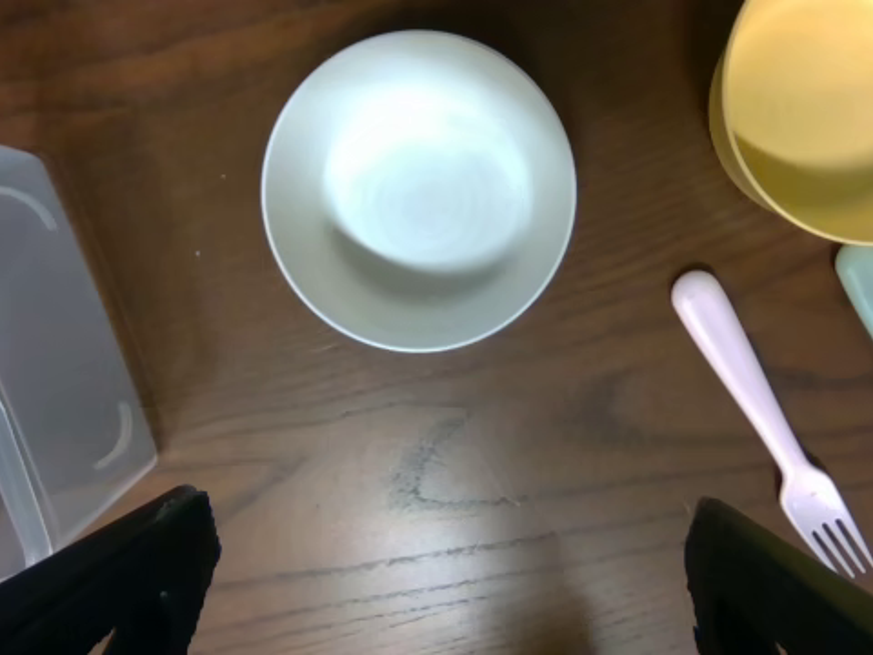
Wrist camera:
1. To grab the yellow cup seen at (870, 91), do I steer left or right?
right
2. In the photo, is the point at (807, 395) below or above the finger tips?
above
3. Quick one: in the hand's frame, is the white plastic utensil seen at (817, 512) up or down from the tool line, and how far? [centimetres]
12.4cm down
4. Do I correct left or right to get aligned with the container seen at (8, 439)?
left
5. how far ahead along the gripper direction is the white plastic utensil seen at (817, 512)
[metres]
0.144m
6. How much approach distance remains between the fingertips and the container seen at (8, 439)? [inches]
3.4in
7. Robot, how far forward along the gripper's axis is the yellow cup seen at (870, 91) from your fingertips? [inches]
7.7in
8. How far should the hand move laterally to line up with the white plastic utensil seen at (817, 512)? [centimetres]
17.6cm right
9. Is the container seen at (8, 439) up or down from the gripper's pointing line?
down
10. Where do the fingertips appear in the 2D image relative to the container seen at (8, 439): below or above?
below
